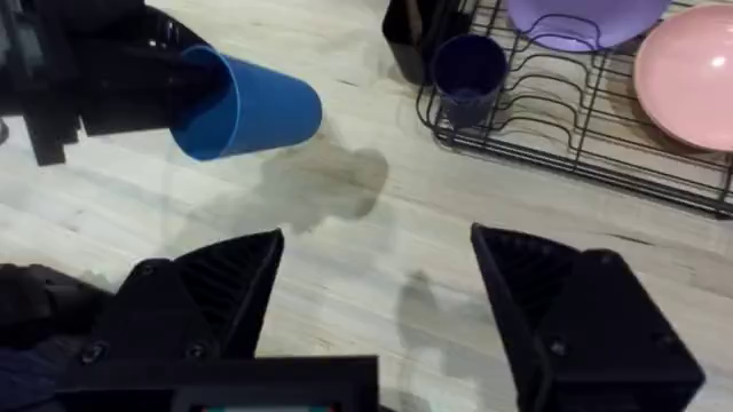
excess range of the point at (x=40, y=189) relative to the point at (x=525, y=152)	11 cm.
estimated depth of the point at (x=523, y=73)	54 cm.
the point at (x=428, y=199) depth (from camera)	54 cm.
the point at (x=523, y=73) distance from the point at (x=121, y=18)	46 cm.
